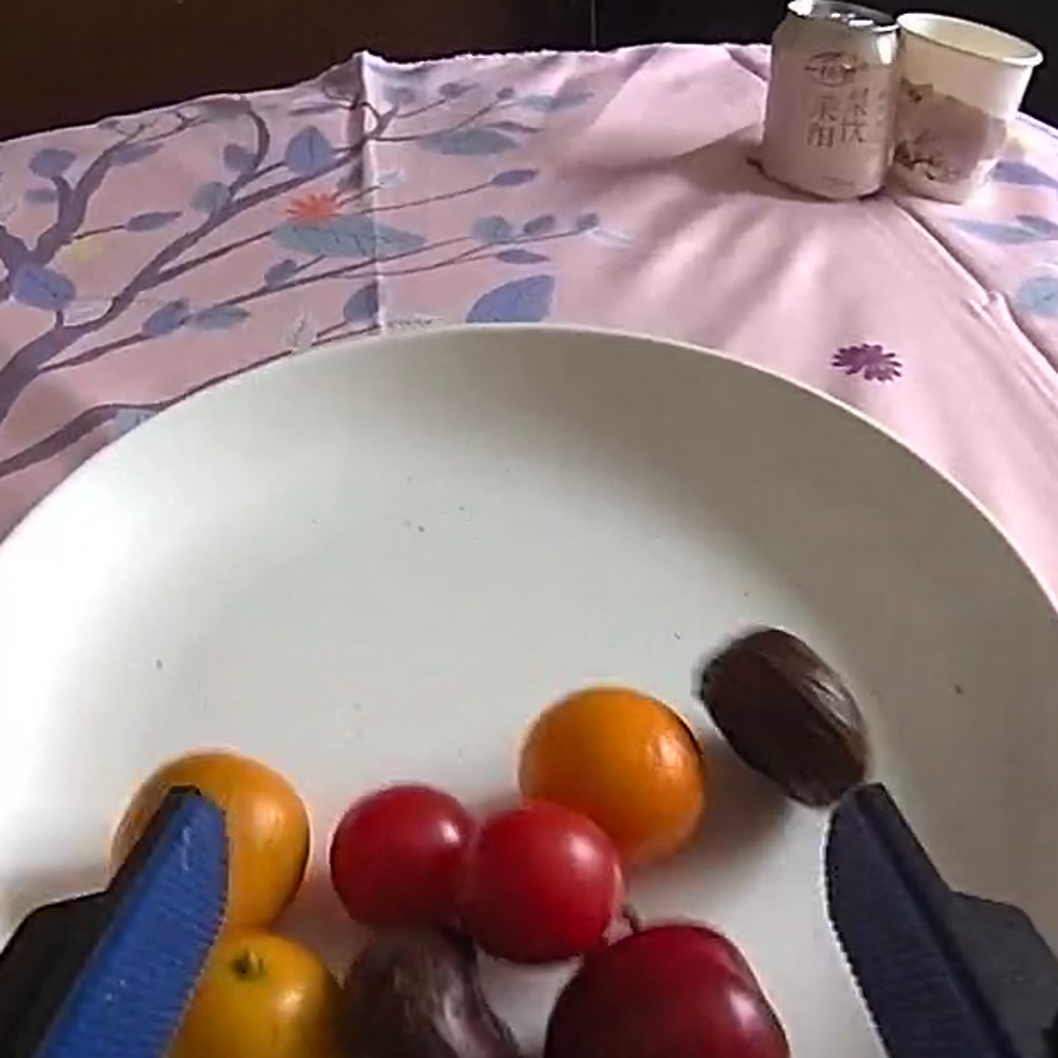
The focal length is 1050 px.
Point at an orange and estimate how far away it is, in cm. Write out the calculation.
Position in the image: (610, 753)
Edges: (542, 716), (699, 821)
Size in the image = √((699 − 542)² + (821 − 716)²) = 189 px
Actual size ≈ 3.6 cm
Depth = focal length × actual size / size in the image = 1050 × 3.6 / 189 = 20.0 cm
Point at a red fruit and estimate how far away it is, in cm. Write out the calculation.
Position in the image: (544, 883)
Edges: (464, 883), (622, 883)
Size in the image = 622 − 464 = 158 px
Actual size ≈ 2.7 cm
Depth = focal length × actual size / size in the image = 1050 × 2.7 / 158 = 17.9 cm
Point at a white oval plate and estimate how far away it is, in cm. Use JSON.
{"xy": [355, 561], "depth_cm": 27.4}
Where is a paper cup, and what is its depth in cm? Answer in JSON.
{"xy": [961, 75], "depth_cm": 43.8}
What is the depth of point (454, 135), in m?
0.516
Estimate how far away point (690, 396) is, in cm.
29.3
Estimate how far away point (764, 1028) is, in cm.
14.8
